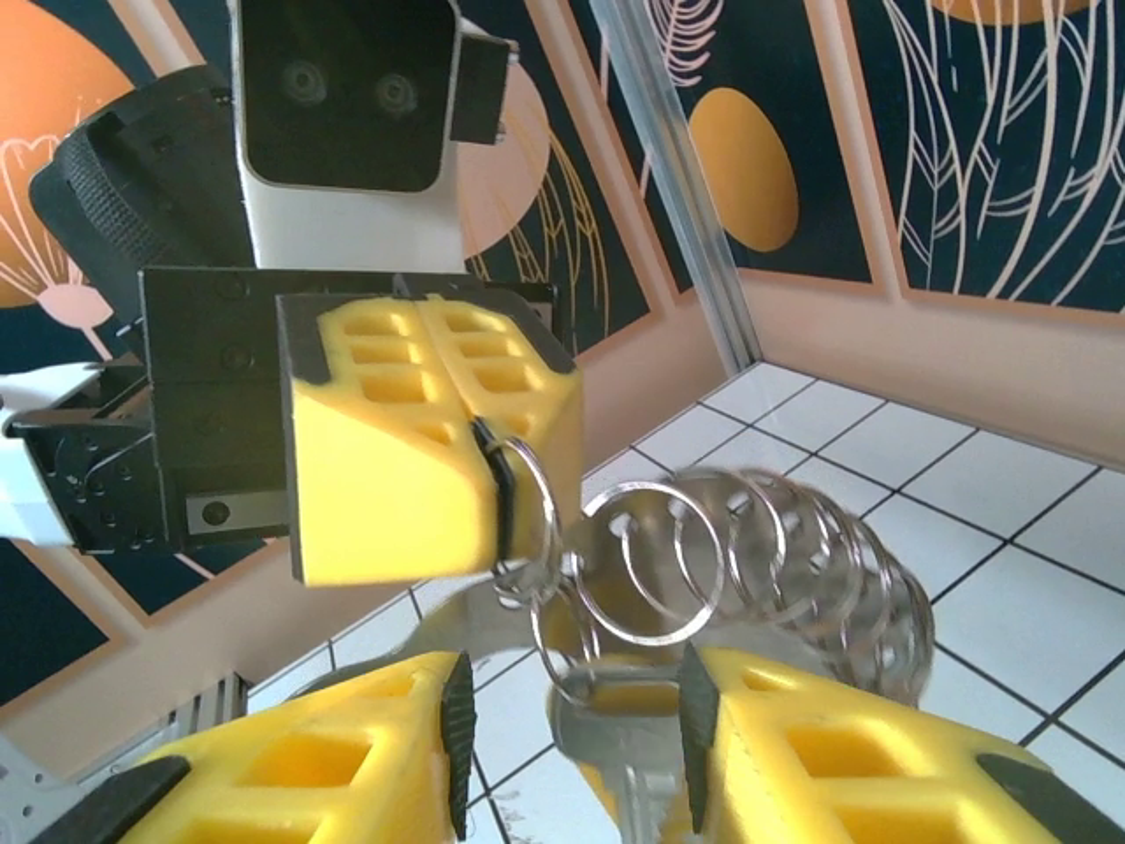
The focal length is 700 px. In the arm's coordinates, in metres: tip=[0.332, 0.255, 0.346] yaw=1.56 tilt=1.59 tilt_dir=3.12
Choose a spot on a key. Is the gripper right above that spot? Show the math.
Key: at (644, 774)
Where the gripper would land: (602, 730)
Error right in the picture ≈ 0.002 m
Error up in the picture ≈ 0.000 m
Picture right, in the arm's axes = (cos(yaw), sin(yaw)) = (cos(1.56), sin(1.56)) = (0.011, 1.000)
Picture up, in the arm's axes = (-sin(yaw), cos(yaw)) = (-1.000, 0.011)
Move = error right × picture right + error up × picture up = 0.002 × (0.011, 1.000) + 0.000 × (-1.000, 0.011) = (0.000, 0.002) m
Goal = tip + move = (0.332, 0.255) + (0.000, 0.002) = (0.332, 0.257) m
Distance to move = √(0.000² + 0.002²) = 0.002 m
Lined up (within 0.02 m)? 0.002 < 0.02, so yes
